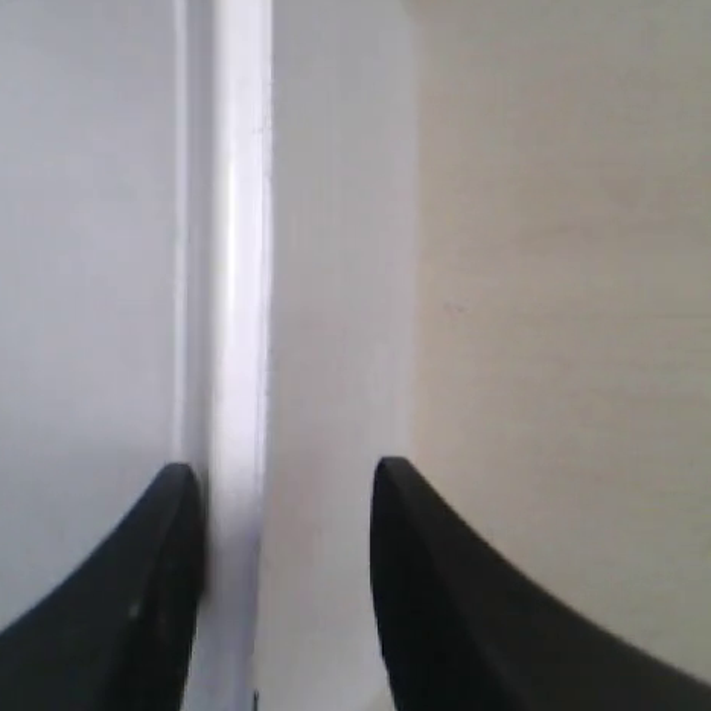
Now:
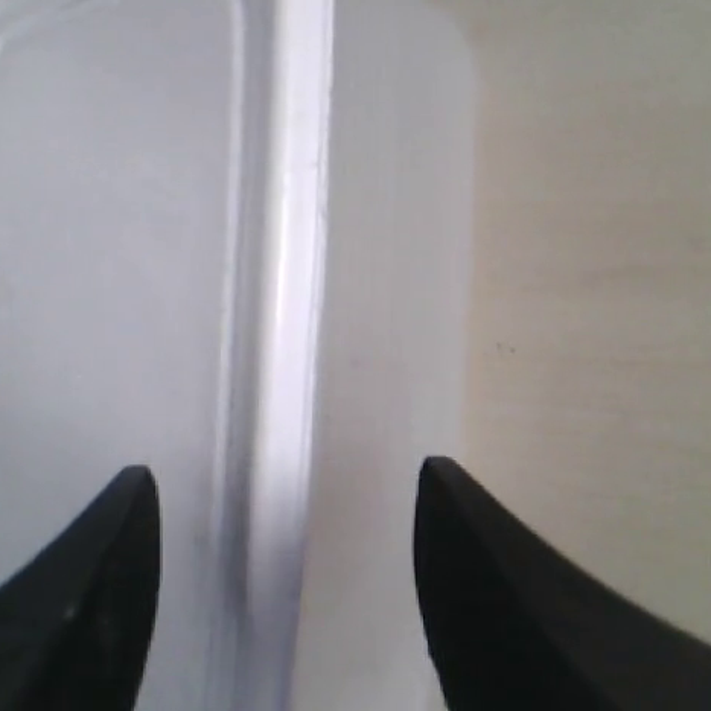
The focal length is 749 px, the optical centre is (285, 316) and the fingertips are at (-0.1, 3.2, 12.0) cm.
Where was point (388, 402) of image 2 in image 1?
[341, 371]
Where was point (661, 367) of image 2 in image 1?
[597, 321]
